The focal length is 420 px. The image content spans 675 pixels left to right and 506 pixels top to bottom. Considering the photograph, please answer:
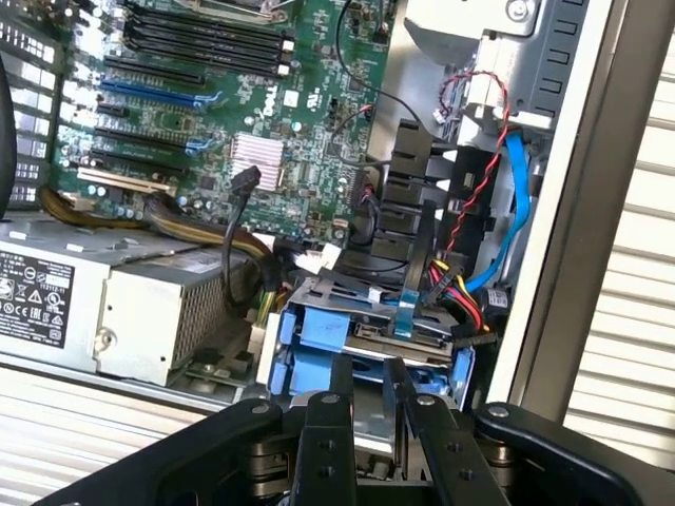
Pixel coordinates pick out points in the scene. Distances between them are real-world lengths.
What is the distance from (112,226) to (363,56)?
0.27m

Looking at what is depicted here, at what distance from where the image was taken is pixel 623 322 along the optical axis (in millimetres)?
398

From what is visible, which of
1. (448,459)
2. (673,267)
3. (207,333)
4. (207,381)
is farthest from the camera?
(673,267)

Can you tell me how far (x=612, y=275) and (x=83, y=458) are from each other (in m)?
0.57

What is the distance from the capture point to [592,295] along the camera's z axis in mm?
223

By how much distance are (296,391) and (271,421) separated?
15.7 centimetres

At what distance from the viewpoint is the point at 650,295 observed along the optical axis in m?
0.39

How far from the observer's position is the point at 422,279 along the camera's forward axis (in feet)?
0.69

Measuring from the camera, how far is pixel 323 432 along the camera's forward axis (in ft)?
0.30

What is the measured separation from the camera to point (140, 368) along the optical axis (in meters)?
0.24

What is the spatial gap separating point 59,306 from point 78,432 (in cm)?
27.2

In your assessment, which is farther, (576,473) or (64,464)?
(64,464)

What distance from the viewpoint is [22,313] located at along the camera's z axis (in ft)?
0.80

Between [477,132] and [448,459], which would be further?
[477,132]

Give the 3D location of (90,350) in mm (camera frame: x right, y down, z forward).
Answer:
(-146, 55, 243)

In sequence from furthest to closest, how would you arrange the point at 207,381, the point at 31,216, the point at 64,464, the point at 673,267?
the point at 64,464 > the point at 673,267 > the point at 31,216 > the point at 207,381

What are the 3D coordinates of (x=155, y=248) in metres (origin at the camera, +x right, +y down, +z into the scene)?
(-0.140, -0.007, 0.319)

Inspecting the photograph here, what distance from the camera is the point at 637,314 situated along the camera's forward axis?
0.40m

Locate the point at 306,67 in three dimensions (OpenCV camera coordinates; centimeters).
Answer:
(-2.7, -16.8, 36.7)

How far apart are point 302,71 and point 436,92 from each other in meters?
0.12

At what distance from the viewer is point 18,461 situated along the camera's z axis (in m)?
0.44

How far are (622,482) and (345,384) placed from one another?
71 mm

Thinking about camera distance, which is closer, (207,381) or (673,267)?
(207,381)
